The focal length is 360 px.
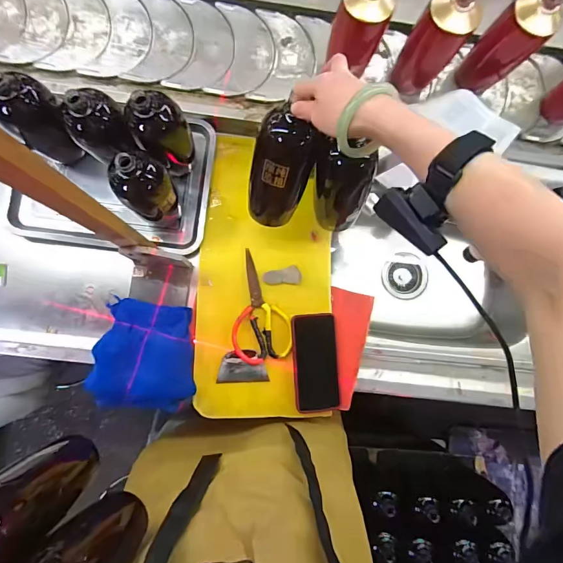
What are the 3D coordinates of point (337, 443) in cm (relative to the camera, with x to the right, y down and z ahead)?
(10.0, 29.0, 65.6)

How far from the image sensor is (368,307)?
674 mm

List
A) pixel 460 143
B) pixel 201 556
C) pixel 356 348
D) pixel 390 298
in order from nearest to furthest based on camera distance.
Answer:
pixel 460 143 < pixel 201 556 < pixel 356 348 < pixel 390 298

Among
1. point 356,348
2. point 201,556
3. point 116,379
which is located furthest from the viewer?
point 356,348

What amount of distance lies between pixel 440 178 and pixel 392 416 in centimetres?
137.8

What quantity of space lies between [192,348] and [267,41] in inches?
22.98

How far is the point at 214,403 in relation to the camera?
2.065 ft

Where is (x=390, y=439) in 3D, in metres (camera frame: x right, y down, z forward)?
(0.438, 0.637, 1.482)

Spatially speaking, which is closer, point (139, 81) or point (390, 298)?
point (139, 81)

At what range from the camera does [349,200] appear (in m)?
0.55

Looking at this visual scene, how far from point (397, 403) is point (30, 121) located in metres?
1.46

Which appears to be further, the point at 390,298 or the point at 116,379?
the point at 390,298

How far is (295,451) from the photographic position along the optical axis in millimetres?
544

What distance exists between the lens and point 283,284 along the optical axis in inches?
25.90

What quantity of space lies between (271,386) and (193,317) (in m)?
0.18

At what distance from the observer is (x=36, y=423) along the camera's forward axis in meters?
1.23

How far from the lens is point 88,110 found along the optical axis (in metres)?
0.50

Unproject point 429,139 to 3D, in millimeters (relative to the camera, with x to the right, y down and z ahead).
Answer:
(125, -119, 306)

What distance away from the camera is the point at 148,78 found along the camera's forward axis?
0.67m

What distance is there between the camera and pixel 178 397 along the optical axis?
2.039 ft

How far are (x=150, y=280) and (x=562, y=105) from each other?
0.83 m

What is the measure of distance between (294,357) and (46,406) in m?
1.07
